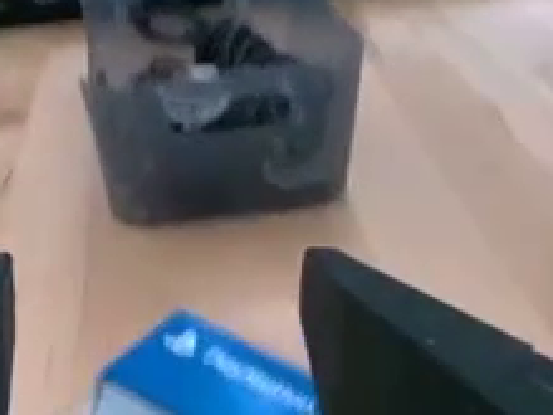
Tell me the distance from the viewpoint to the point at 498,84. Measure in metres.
0.540 metres.
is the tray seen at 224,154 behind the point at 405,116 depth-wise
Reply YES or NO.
NO.
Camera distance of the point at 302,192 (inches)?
16.5 inches.
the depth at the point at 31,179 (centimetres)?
45.1 centimetres.
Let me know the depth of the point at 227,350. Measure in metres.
0.227 metres.
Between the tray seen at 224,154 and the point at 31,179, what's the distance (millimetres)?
127 millimetres.
